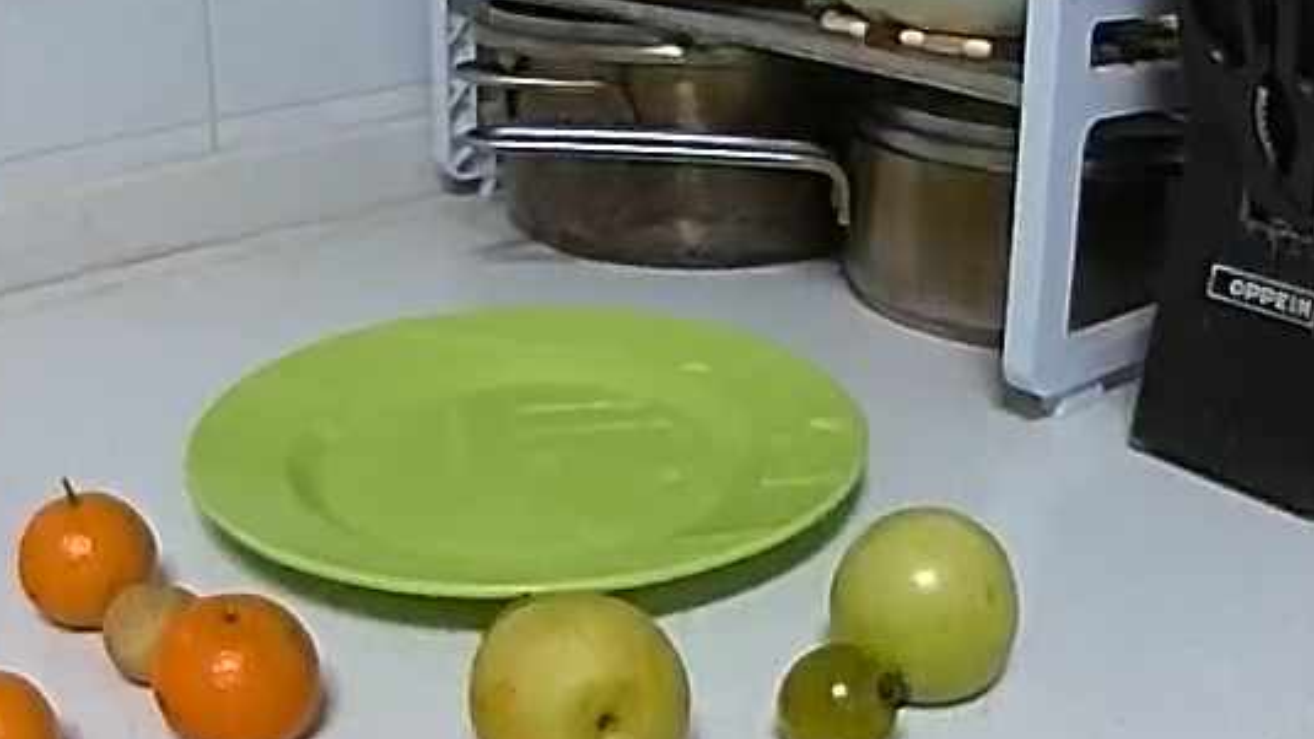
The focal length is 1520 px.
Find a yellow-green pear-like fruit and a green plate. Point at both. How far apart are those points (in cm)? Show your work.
Yellow-green pear-like fruit: pixel (578, 705), depth: about 32.4 cm
Green plate: pixel (524, 452), depth: about 51.2 cm
Gap across the image: about 6.8 cm
Depth gap = 51.2 - 32.4 = 18.8 cm
Distance = sqrt(gap across the image^2 + depth gap^2) = sqrt(6.8^2 + 18.8^2) = 20.0 cm
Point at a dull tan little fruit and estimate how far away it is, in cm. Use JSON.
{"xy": [146, 629], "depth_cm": 37.8}
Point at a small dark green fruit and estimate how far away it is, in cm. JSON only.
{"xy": [838, 705], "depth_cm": 35.1}
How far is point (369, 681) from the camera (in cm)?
39.3
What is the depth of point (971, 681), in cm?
37.3
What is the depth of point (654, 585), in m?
0.437
